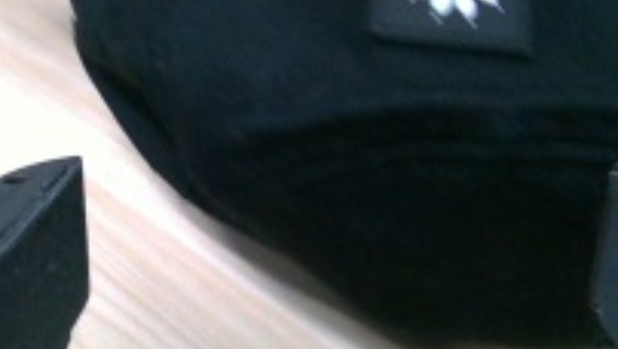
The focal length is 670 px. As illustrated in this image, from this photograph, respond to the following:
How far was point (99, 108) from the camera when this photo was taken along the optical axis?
0.256 metres

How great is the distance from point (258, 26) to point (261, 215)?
4.5 centimetres

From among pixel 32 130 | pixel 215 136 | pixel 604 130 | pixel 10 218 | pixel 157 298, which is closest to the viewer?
pixel 10 218

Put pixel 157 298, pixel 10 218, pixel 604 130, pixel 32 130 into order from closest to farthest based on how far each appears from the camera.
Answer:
pixel 10 218, pixel 604 130, pixel 157 298, pixel 32 130

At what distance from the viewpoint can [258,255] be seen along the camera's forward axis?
205mm

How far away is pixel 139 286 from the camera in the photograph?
0.643 ft

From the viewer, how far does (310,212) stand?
0.500 feet

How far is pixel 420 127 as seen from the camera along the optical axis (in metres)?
0.137

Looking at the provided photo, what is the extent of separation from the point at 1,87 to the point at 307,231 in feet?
0.574

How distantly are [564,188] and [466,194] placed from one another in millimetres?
19

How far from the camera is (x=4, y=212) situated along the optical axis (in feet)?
0.256

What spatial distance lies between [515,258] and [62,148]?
0.542 feet

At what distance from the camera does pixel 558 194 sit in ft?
0.443

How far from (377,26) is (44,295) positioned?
86 millimetres

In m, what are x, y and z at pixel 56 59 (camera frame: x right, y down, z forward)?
(-0.109, -0.050, 0.280)

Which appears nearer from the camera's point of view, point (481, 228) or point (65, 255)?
point (65, 255)

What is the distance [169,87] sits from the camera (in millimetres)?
159

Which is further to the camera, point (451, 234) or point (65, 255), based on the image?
point (451, 234)

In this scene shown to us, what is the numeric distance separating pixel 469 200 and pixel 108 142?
0.148 metres

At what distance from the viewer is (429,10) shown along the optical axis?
136mm

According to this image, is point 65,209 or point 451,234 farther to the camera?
point 451,234

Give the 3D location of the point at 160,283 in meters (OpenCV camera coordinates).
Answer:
(-0.044, 0.032, 0.197)

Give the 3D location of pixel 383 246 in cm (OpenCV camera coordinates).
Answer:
(1.7, 1.6, 15.3)
